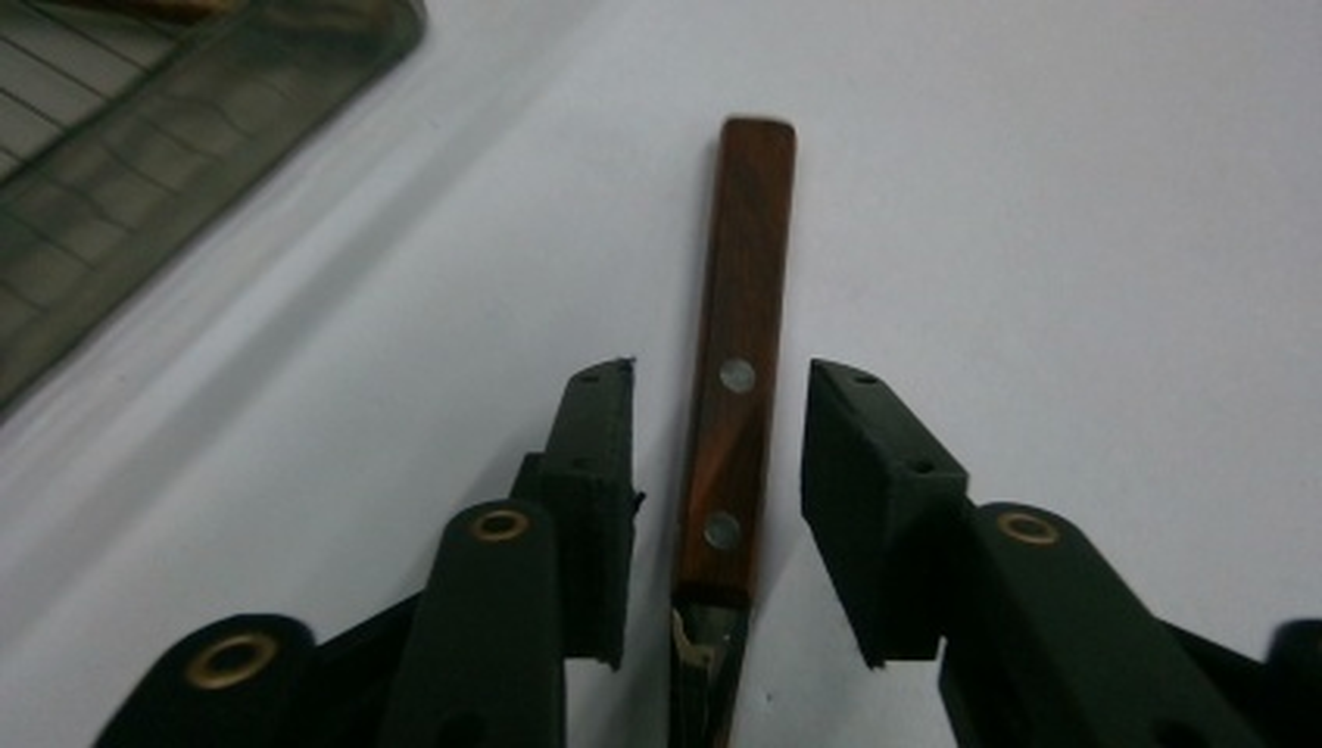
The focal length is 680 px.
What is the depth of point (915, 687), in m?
0.11
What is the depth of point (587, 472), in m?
0.07
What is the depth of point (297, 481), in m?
0.12
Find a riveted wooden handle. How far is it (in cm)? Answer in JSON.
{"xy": [756, 163], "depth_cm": 13.6}
